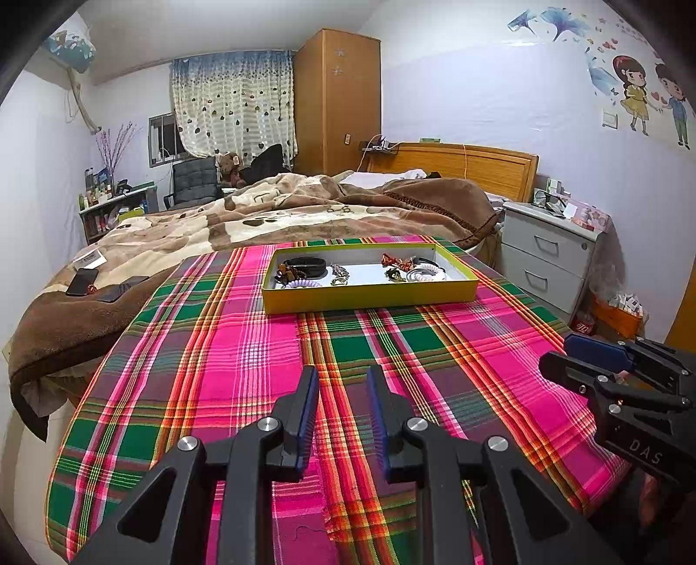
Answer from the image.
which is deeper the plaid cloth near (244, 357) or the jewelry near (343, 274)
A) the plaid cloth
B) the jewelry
B
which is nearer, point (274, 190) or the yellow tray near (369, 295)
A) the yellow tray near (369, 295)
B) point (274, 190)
A
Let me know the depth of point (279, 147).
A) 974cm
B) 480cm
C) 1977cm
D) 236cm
D
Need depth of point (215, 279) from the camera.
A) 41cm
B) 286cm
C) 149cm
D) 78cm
A
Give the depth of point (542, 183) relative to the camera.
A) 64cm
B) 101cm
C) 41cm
B
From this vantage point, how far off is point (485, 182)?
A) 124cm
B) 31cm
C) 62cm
A
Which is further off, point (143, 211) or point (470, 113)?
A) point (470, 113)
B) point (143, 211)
B
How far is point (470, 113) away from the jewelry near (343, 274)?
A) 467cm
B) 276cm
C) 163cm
C
